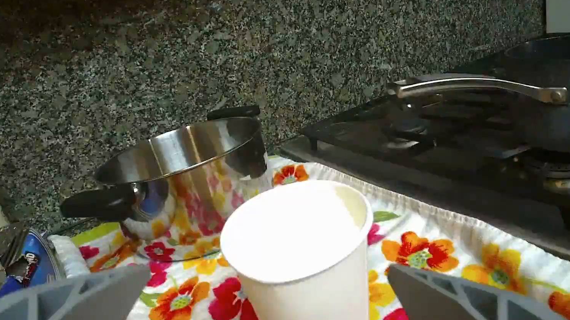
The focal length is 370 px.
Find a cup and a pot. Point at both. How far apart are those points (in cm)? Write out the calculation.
Cup: at (293, 243), depth: about 22.9 cm
Pot: at (174, 188), depth: about 33.5 cm
Offset in the image plane: about 10.5 cm
Depth offset = 33.5 - 22.9 = 10.6 cm
Distance = sqrt(offset in the image plane^2 + depth offset^2) = sqrt(10.5^2 + 10.6^2) = 14.9 cm
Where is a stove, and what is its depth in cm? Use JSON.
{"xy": [449, 151], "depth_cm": 43.7}
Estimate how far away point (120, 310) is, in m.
0.099
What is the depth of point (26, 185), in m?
0.530
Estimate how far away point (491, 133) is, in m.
0.447
